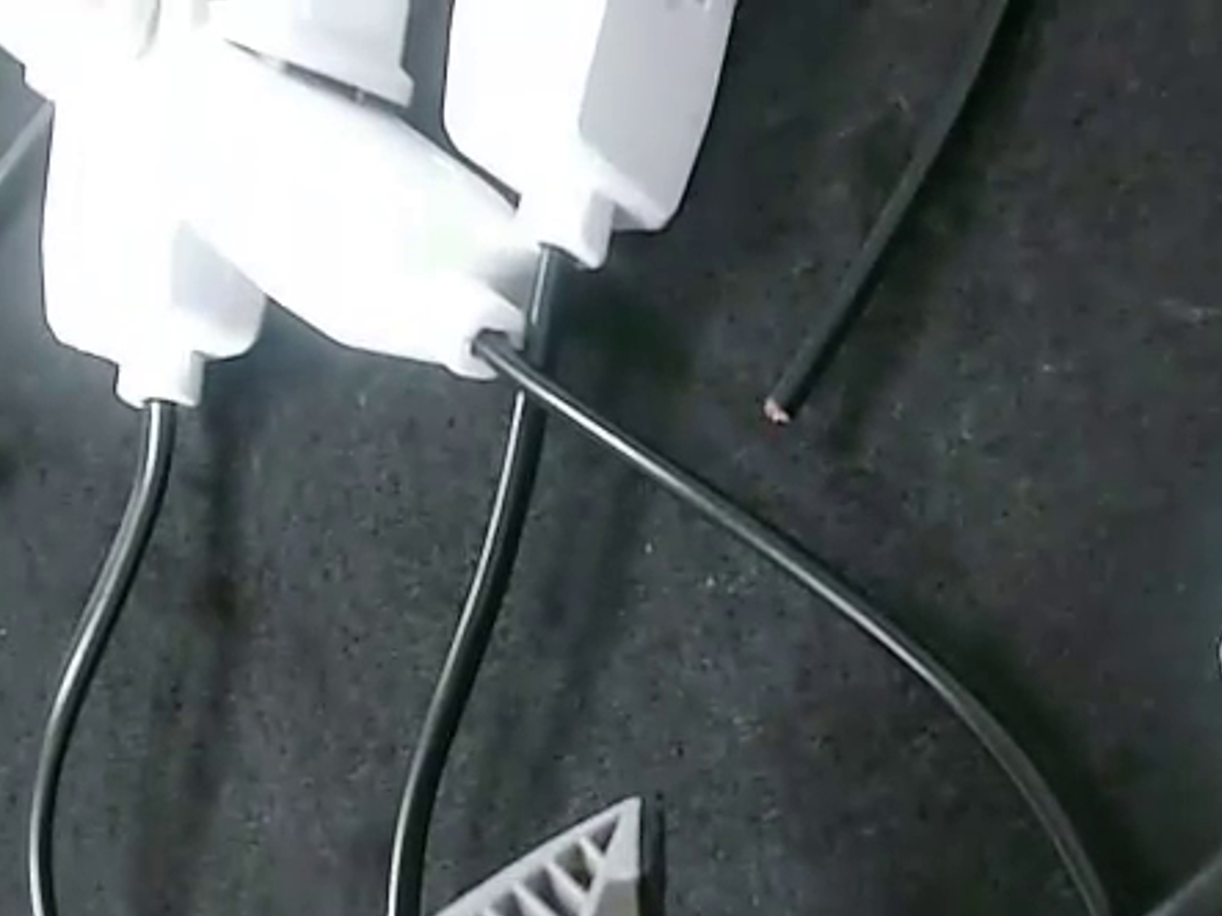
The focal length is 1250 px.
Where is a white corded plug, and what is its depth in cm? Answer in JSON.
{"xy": [575, 95], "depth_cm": 13.9}
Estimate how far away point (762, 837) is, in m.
0.147
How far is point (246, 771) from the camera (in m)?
0.181
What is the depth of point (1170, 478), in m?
0.132
